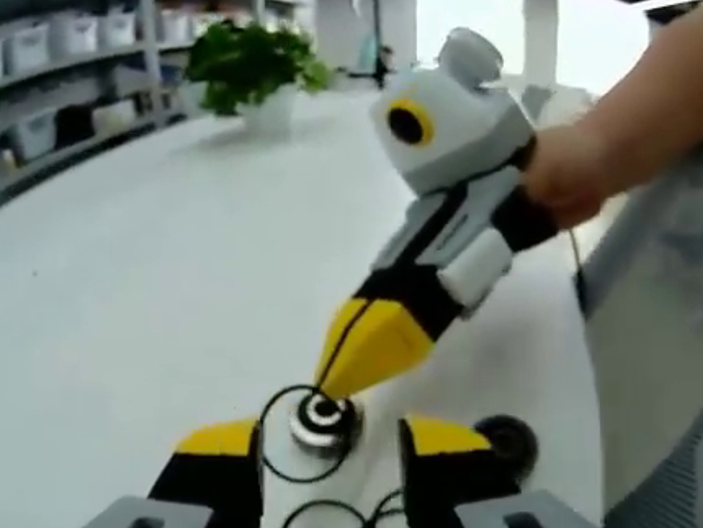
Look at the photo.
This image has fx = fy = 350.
Operator: Please verify whether the lens is less than 20 inches from pixel (169,301).
Robot: Yes.
Operator: What distance separates pixel (120,334) from the camera?
Robot: About 9.4 inches.
Operator: Pixel (512,283) closer than 30 inches to the lens?
Robot: Yes.
